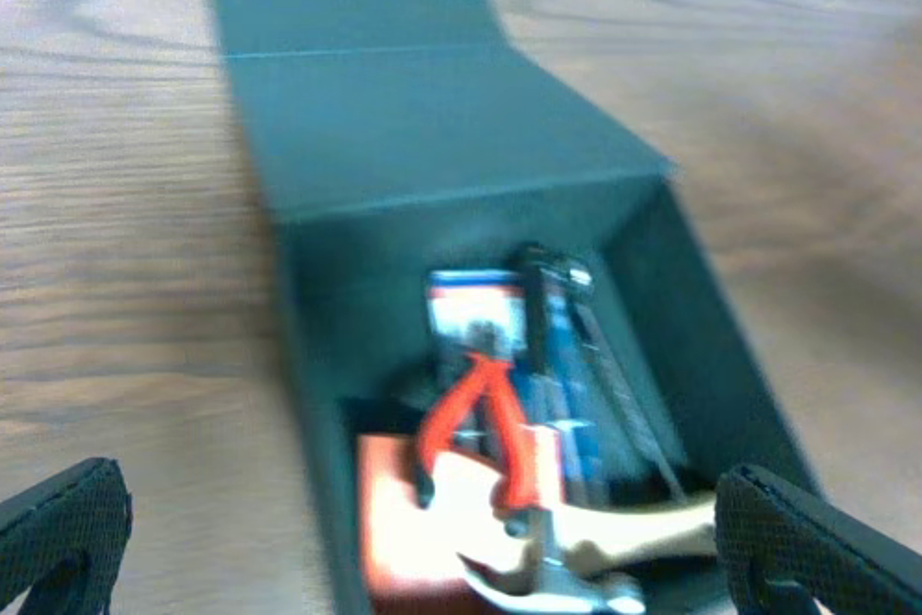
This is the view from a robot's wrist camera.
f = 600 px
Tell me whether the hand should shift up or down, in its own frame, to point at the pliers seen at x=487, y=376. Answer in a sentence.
The gripper should go down.
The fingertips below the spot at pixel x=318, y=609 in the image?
No.
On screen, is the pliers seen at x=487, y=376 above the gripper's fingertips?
Yes.
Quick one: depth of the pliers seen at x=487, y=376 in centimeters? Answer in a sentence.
It's roughly 27.4 centimeters from the lens.
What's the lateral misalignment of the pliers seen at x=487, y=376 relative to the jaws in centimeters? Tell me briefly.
About 2.9 centimeters to the right.
